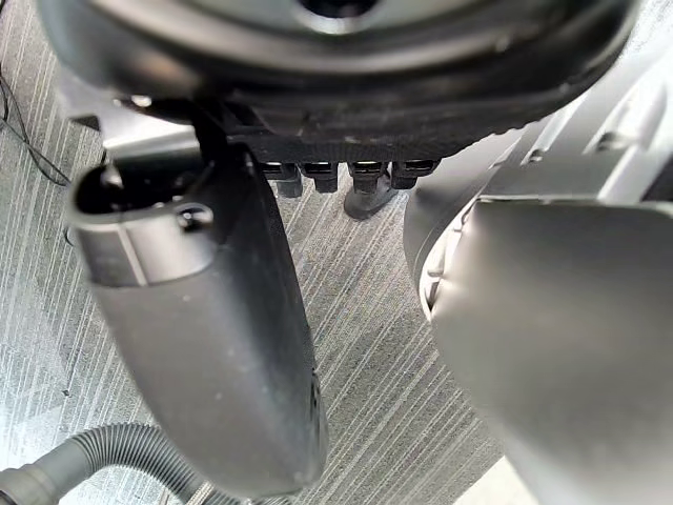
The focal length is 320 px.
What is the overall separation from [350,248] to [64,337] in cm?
76.8

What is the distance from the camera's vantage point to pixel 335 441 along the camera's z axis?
74.6cm

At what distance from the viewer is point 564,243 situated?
85mm

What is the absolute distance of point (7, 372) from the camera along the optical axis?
0.865 m

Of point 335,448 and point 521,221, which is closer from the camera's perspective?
point 521,221

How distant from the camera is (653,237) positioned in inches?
2.79

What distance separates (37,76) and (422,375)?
100.1 cm

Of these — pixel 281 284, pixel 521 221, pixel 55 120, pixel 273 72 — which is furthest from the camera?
pixel 55 120

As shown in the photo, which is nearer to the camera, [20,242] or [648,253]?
[648,253]

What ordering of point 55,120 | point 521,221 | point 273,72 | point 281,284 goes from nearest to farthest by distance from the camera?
point 273,72 < point 281,284 < point 521,221 < point 55,120

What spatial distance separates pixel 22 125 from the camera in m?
0.667

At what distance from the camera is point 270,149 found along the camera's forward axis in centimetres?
7.4

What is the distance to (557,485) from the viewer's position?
2.65 inches

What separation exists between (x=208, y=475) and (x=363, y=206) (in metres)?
0.549

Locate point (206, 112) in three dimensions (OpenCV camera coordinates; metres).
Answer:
(-0.022, -0.023, 0.052)

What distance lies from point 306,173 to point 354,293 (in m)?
0.547

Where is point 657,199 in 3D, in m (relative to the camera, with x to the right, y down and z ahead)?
(0.080, -0.015, 0.081)

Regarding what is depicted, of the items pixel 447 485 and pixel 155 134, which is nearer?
pixel 155 134

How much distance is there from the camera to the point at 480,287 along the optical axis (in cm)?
9.8

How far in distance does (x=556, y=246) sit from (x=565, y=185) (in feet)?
0.079

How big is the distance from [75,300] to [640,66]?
3.314 feet

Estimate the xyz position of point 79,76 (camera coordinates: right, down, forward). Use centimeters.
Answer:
(-3.9, -2.7, 4.6)

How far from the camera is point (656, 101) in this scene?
3.98 inches
